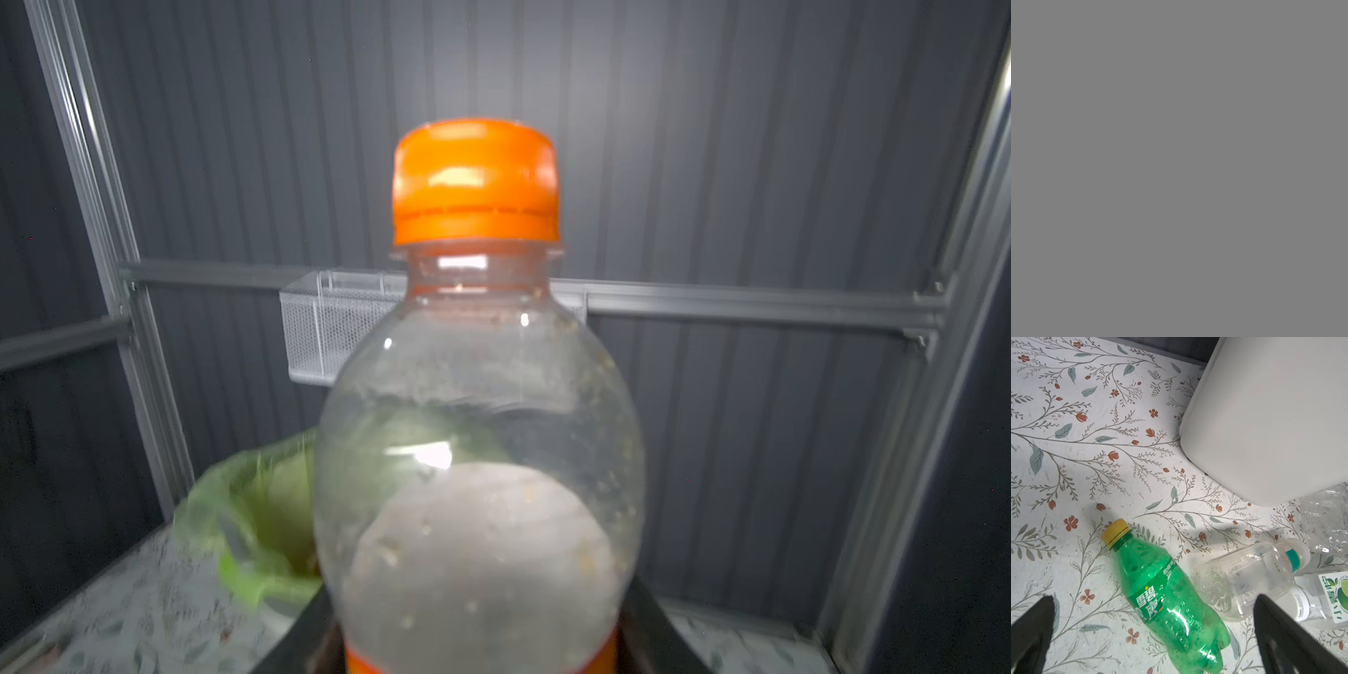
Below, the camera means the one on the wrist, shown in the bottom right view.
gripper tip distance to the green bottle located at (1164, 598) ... 0.106 meters.
